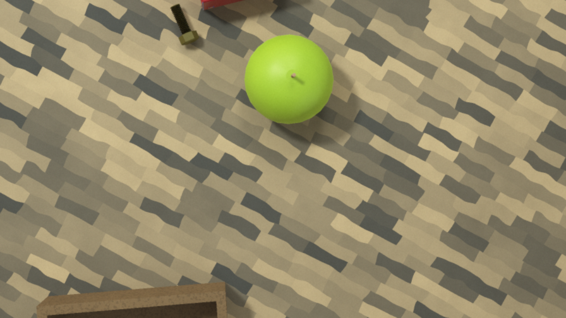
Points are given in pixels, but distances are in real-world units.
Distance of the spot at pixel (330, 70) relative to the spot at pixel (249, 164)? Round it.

10cm

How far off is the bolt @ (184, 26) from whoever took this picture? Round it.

57cm

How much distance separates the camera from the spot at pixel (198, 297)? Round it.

55cm

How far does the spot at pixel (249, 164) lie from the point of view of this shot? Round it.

58cm

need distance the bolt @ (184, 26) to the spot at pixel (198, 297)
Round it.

20cm

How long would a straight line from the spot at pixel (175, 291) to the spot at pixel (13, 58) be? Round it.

21cm

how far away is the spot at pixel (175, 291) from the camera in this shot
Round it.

56cm

